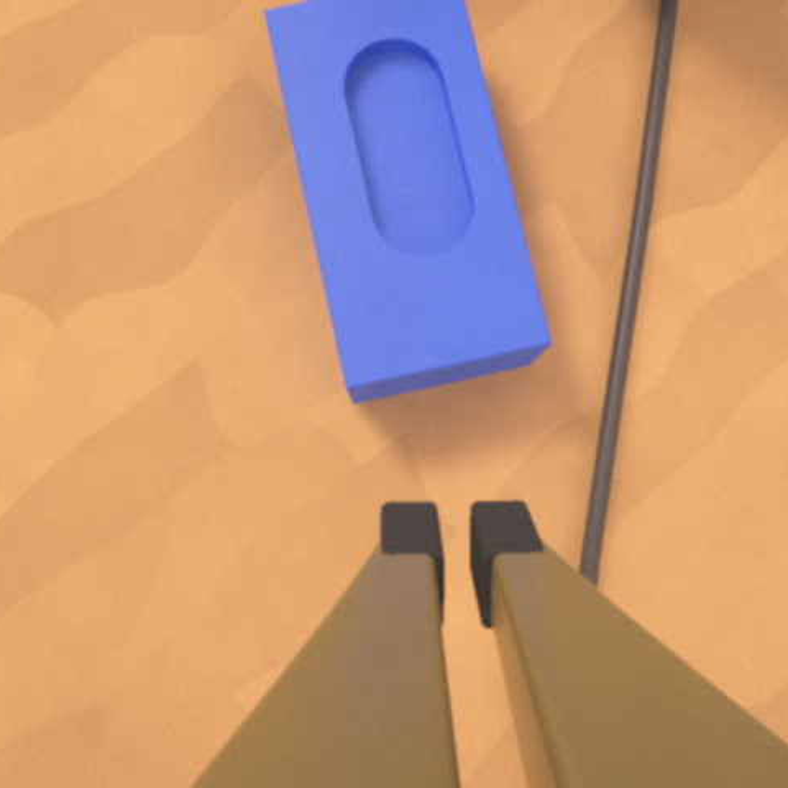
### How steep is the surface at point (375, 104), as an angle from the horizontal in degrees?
0

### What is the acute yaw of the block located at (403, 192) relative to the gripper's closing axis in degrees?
78

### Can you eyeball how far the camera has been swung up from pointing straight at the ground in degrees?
7

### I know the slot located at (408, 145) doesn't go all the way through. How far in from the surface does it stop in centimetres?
0.5

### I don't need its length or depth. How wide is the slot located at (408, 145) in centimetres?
2.2

